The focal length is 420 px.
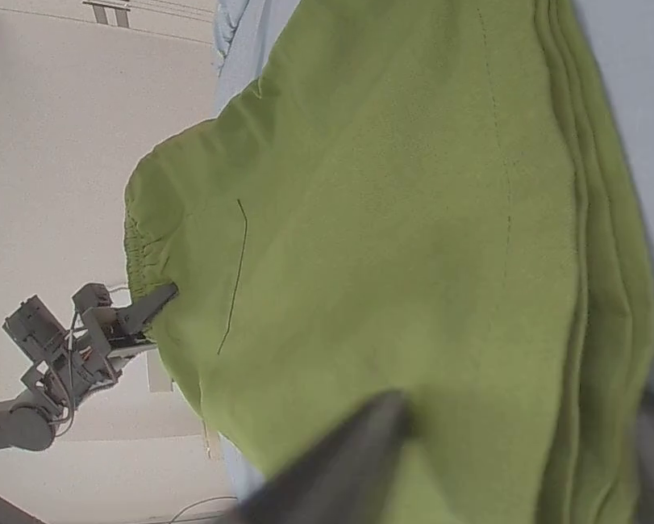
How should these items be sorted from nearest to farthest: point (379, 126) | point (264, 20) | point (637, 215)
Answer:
point (637, 215)
point (379, 126)
point (264, 20)

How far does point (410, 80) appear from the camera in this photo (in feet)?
0.435

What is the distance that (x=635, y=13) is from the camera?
2.36 inches

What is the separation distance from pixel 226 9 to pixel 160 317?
2.450ft

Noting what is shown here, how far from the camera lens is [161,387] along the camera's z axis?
3.508 meters

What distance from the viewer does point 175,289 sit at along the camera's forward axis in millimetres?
459

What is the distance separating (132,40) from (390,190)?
2733mm

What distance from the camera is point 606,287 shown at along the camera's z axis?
70mm

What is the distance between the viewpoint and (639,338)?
0.065 meters

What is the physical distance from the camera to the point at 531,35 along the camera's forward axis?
0.270 ft

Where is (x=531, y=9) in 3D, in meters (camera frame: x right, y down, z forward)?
(0.047, -0.062, 0.082)

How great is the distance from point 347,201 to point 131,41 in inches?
106.41

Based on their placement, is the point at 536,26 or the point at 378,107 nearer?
the point at 536,26

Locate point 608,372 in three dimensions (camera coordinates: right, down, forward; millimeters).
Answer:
(54, 25, 71)

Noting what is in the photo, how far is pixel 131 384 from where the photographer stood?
11.335 ft

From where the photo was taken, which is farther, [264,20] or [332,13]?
[264,20]

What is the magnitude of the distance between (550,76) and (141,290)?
483 millimetres

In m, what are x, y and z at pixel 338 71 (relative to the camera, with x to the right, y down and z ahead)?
(0.001, -0.083, 0.177)

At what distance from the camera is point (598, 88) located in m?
0.071

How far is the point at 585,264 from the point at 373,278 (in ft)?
0.290

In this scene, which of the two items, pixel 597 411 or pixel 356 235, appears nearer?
pixel 597 411

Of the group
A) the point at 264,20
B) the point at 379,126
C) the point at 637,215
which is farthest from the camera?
the point at 264,20
